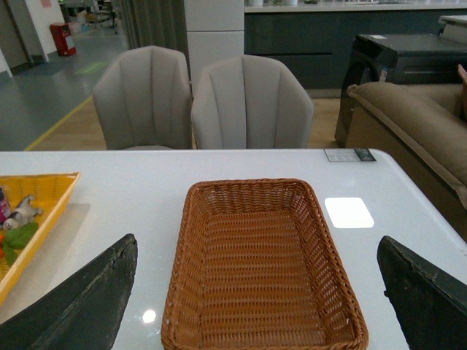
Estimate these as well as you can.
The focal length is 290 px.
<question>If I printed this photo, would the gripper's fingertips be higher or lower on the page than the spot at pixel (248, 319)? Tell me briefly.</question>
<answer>In the photo, the gripper's fingertips appear higher than the spot at pixel (248, 319).</answer>
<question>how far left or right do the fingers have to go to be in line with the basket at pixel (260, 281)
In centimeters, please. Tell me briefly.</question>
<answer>Just about 3.4 centimetres to the right.</answer>
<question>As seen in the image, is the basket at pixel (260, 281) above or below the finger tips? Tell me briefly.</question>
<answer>The basket at pixel (260, 281) appears below the finger tips in the image.</answer>
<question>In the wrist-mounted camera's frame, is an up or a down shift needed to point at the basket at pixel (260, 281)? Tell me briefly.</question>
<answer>Should be down.</answer>
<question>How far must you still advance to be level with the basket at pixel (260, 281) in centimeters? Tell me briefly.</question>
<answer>Still 24.5 centimetres.</answer>
